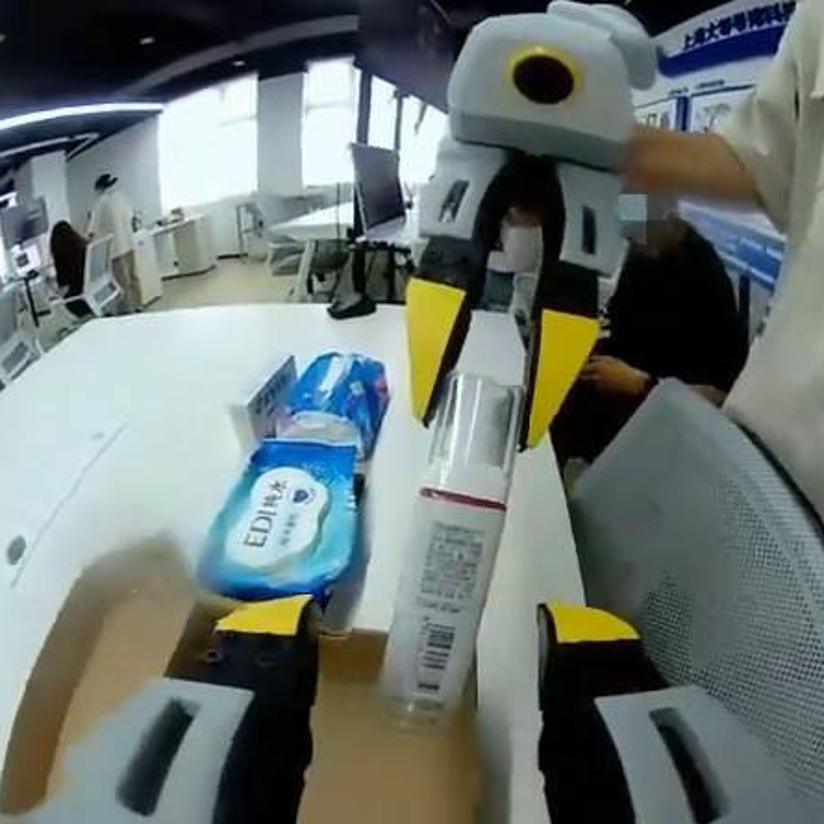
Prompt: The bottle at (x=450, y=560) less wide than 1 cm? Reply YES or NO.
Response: NO

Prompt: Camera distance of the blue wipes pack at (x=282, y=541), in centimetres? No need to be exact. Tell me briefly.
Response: The blue wipes pack at (x=282, y=541) has a depth from the camera of 27 cm.

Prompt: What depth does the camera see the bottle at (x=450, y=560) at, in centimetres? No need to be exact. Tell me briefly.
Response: Along the camera's viewing axis, the bottle at (x=450, y=560) is 11 cm out.

